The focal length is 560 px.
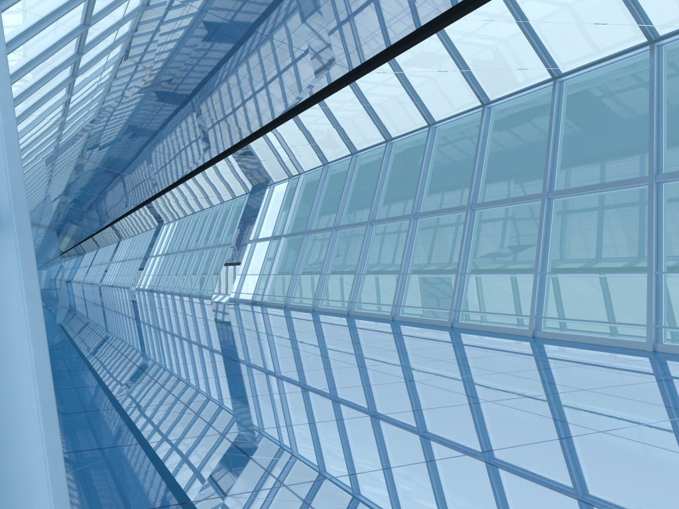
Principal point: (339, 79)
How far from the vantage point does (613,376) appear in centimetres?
519

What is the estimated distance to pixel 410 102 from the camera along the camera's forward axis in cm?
1056

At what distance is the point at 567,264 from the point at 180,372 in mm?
47831

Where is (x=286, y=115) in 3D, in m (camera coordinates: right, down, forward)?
(-0.99, 0.67, 10.45)

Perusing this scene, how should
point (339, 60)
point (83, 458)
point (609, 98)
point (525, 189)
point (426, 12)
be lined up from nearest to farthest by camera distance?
point (83, 458) → point (426, 12) → point (339, 60) → point (525, 189) → point (609, 98)

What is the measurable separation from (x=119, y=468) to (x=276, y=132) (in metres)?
8.62

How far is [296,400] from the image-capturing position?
4.13 m

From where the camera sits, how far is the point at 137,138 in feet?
43.0

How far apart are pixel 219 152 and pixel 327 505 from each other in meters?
11.0

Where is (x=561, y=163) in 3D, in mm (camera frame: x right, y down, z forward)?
(19767, 7466, 50033)

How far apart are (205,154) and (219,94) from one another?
14.1 feet

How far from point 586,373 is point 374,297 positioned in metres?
33.9

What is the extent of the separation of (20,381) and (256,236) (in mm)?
19815

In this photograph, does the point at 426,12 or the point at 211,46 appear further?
the point at 211,46

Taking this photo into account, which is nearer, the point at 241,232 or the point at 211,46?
the point at 211,46

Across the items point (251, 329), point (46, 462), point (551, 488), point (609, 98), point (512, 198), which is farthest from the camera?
point (609, 98)

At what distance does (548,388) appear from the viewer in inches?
183

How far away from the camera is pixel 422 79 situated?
8.84 metres

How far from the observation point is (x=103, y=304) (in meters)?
18.1

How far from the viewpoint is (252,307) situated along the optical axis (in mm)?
16563

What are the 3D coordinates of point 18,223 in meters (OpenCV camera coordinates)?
(-0.50, 0.22, 0.87)

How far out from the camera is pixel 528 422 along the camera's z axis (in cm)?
353

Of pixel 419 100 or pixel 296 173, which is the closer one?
pixel 419 100
